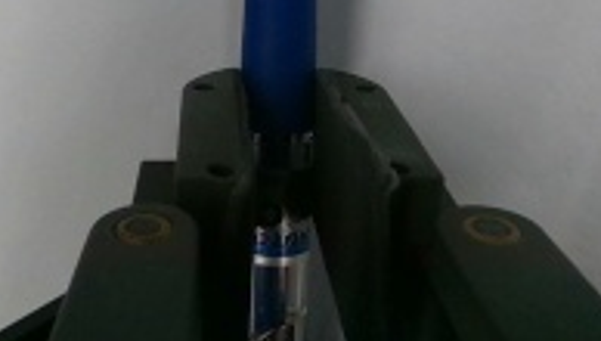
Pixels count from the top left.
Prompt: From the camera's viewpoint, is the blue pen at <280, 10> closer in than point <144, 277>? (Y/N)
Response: N

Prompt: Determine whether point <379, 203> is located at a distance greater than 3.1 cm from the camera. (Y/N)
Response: Y

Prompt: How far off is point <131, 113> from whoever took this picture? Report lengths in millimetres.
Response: approximately 124 mm

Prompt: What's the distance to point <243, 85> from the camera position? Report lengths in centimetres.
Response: approximately 9.5 cm

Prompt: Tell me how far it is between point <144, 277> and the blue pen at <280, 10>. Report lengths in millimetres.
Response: approximately 42 mm

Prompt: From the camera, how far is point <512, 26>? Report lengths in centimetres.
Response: approximately 10.7 cm

